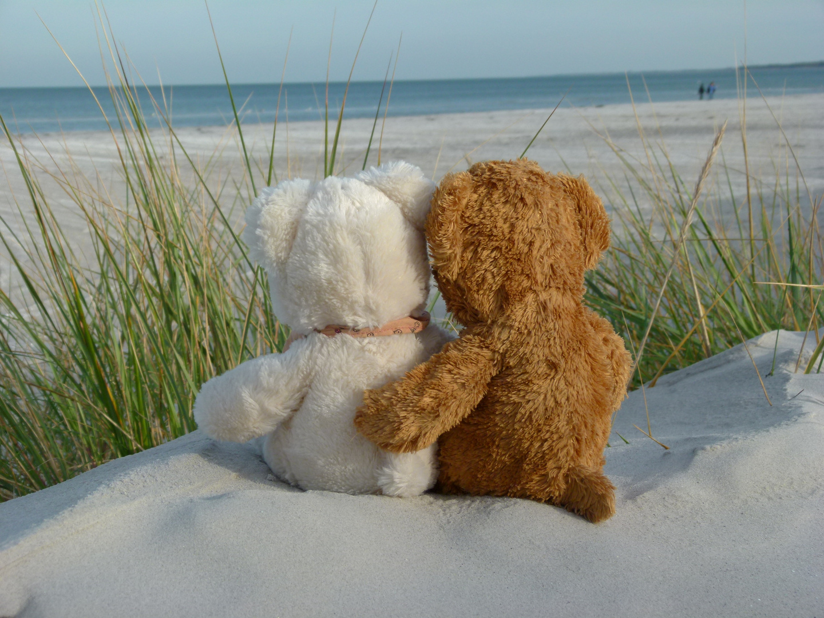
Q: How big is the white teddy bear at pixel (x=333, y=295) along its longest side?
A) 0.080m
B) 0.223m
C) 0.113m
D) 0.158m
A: B
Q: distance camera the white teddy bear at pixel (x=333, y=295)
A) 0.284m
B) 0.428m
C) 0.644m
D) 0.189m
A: C
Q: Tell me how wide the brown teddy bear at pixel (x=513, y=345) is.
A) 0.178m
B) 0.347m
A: A
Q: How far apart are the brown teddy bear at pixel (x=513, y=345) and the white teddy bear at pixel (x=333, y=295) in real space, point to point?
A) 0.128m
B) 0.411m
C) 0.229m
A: A
